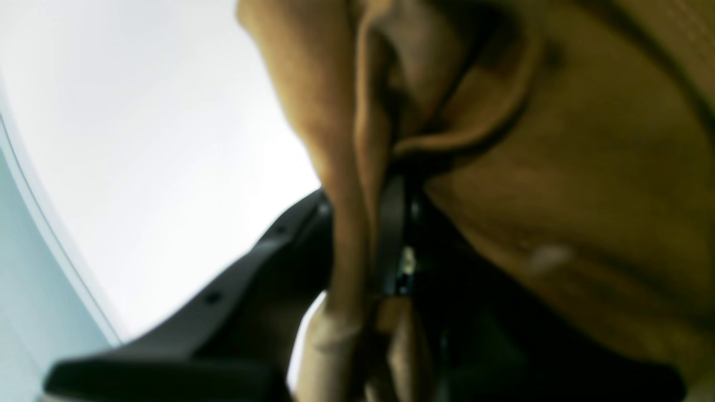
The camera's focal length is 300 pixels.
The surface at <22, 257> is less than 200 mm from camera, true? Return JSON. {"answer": false}
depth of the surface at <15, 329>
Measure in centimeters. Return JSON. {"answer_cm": 39.5}
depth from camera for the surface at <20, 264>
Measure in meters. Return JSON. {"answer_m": 0.405}
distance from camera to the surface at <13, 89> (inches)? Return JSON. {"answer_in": 10.6}
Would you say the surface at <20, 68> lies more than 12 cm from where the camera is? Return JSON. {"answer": true}
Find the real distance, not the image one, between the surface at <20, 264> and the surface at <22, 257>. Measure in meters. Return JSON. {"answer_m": 0.010}
